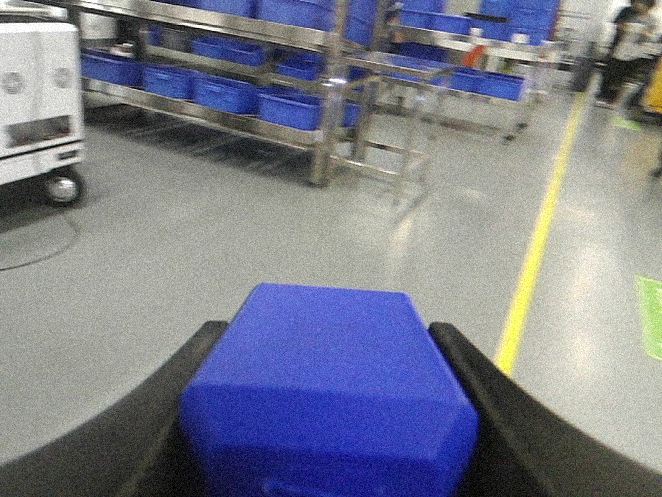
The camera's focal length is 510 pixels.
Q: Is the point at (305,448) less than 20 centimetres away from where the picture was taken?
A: yes
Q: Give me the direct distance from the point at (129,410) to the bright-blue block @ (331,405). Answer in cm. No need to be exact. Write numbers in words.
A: three centimetres
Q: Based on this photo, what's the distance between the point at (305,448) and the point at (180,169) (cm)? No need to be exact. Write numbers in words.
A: three hundred eighteen centimetres
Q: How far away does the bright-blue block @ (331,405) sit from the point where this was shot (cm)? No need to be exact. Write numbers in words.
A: eight centimetres
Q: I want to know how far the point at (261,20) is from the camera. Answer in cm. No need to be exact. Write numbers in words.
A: two hundred ninety centimetres
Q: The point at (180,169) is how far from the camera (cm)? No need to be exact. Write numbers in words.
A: three hundred ten centimetres
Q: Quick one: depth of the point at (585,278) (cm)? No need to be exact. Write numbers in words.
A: two hundred forty-seven centimetres
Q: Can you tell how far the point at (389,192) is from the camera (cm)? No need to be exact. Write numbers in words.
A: three hundred twenty-one centimetres
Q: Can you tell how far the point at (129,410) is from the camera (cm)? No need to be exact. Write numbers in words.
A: eight centimetres
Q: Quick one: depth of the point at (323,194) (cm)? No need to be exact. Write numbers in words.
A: three hundred three centimetres
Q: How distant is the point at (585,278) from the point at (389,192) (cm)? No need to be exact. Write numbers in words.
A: one hundred twenty-two centimetres
